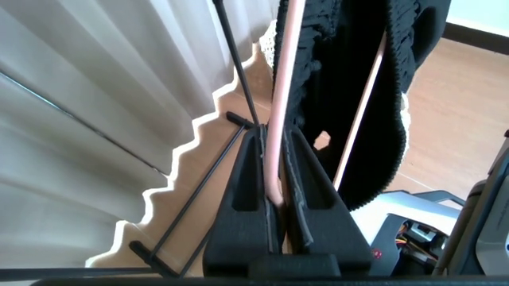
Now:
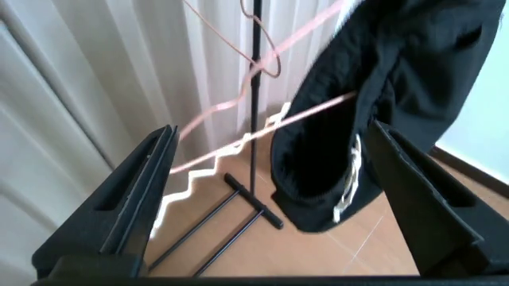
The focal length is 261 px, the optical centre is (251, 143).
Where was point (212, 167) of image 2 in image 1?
[214, 110]
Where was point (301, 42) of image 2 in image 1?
out of view
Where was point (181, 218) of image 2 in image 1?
[195, 166]
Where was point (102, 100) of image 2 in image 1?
[61, 66]
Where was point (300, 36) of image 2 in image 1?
out of view
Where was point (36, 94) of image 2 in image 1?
out of view
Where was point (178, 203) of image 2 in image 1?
[189, 153]
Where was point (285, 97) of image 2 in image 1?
[270, 12]
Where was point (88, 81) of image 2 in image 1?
[35, 48]
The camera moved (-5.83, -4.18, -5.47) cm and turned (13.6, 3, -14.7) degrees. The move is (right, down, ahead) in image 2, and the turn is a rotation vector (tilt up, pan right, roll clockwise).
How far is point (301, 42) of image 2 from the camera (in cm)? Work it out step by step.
In image 1: out of view, so can't triangulate
Depth by eye ≈ 135.8 cm
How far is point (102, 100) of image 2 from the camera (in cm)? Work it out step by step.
In image 1: (61, 66)
Lens distortion: small
Corrected for the turn = (61, 66) rotated by (-13.6, -3, 14.7) degrees = (70, 82)
Shift in x = 70 - 102 = -32 px
Pixels from centre = 70 - 251 = -181 px
Depth = (focal length * move right - pixels from centre * move ahead) / shift = (261 * (-5.83) - (-181) * (-5.47)) / (-32) = (-1521.63 - 990.07) / (-32) = -2511.7 / (-32) = 78.5 cm
